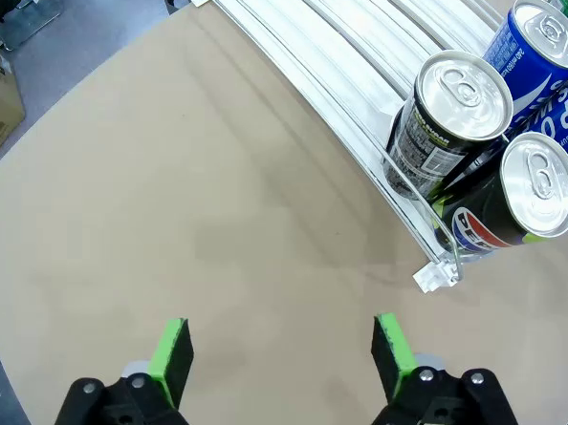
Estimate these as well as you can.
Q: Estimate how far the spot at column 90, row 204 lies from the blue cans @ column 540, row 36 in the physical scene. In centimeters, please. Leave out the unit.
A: 37
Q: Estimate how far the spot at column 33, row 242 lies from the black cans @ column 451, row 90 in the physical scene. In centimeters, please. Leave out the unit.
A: 38
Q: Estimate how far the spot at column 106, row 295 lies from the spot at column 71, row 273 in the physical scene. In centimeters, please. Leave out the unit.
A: 5
